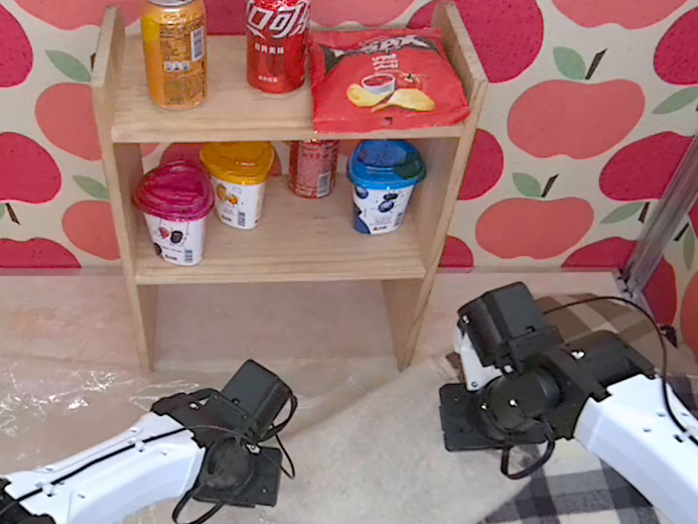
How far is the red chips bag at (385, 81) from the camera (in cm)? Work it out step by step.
Real size ≈ 16.0 cm
Edge pixels: (308, 81), (462, 81)
Apparent size = 462 - 308 = 154 px
Focal length ≈ 740 px
Distance = focal length * real size / apparent size = 740 * 16.0 / 154 = 76.9 cm
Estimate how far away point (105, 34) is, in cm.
79.9
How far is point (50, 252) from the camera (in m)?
1.241
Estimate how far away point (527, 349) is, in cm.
63.4
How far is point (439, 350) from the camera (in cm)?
112.8
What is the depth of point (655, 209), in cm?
116.9
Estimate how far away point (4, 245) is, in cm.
124.1
